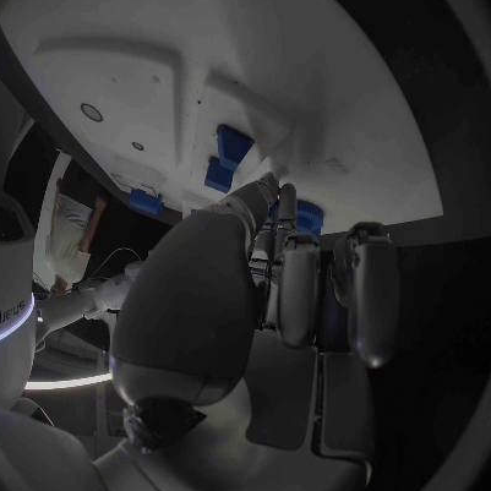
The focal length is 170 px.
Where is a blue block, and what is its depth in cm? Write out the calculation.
Pixel: (233, 145)
Endpoints: (218, 141), (244, 157)
Span in pixels = sqrt((244 - 218)^2 + (157 - 141)^2) = 31 px
Actual span: about 1.7 cm
Distance = focal length * actual span / span in pixels = 170 * 1.7 / 31 = 9.3 cm
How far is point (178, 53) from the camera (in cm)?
6.2
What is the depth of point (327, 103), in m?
0.07
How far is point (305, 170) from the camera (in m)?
0.12
